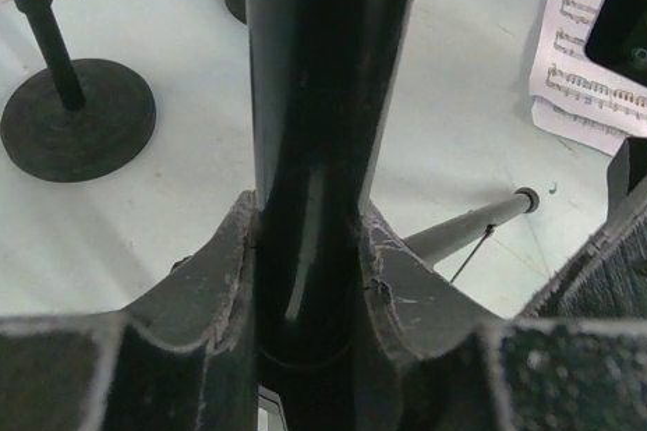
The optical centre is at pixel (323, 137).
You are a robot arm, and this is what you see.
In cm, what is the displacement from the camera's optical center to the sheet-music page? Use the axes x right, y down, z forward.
22.5, -2.6, 49.8
